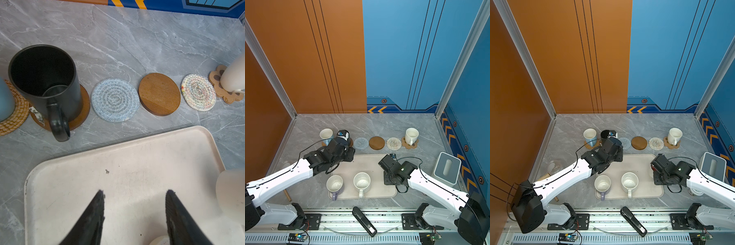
Q: lateral offset of the black mug @ (44, 85) from the gripper fingers? Measure in cm.
A: 16.6 cm left.
Q: Operator question: is the covered wooden disc @ (82, 112) to the gripper's left in this view? Answer yes or no.
A: Yes.
Q: How far must the end effector move forward until its tips are level with the black mug @ (44, 85)? Measure in cm.
A: ~19.5 cm.
Q: Is the paw coaster @ (228, 98) inside 80 cm of the manipulator's finger tips? Answer yes or no.
A: Yes.
Q: Is the rattan coaster @ (7, 125) leftwards compared to the claw? Answer yes or no.
A: Yes.
